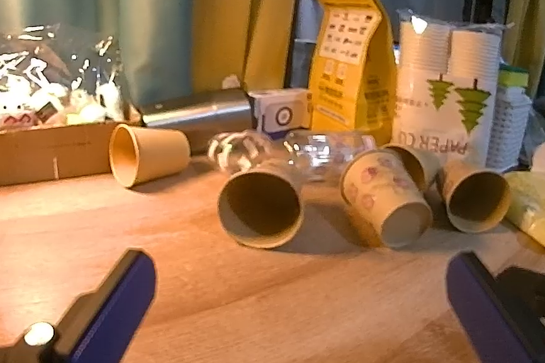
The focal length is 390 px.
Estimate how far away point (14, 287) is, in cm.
22.0
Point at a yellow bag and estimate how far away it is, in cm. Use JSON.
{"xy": [350, 83], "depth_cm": 55.3}
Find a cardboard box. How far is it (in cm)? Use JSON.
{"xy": [46, 151], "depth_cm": 37.9}
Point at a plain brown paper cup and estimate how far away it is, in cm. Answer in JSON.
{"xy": [141, 155], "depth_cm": 39.2}
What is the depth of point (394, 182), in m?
0.351
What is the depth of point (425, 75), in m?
0.498
